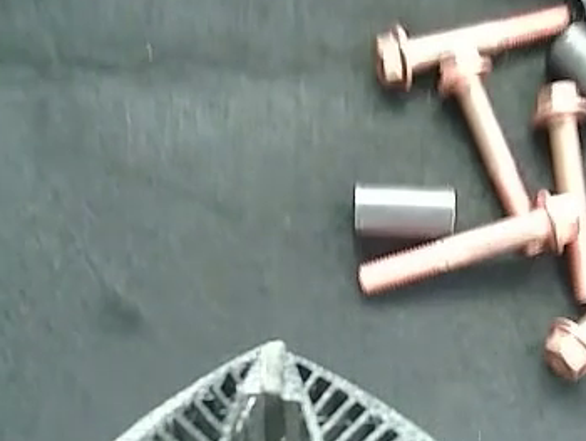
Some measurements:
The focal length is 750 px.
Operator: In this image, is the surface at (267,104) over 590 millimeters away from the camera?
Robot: No.
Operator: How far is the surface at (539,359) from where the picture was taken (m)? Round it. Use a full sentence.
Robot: Measured from the camera, the surface at (539,359) is 0.24 meters away.
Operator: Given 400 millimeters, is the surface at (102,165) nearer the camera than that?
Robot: Yes.
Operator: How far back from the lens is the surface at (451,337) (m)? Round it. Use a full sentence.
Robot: Along the camera's viewing axis, the surface at (451,337) is 0.24 meters out.
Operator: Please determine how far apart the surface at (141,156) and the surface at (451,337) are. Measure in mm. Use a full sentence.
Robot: In the real scene, the surface at (141,156) and the surface at (451,337) are separated by 122 millimeters, point to point.
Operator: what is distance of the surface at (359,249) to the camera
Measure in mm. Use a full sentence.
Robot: In camera coordinates, the surface at (359,249) has a depth of 254 millimeters.
